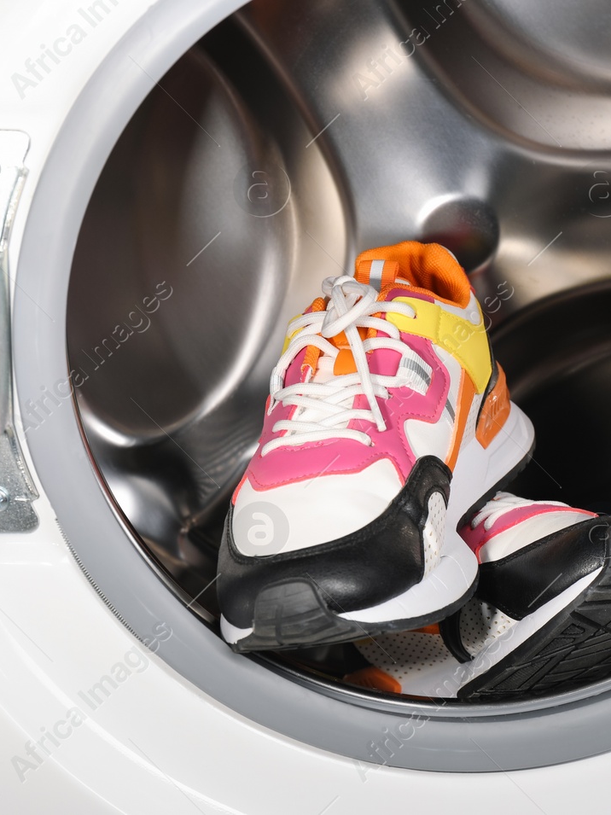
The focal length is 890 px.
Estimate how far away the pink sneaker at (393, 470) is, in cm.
61.6
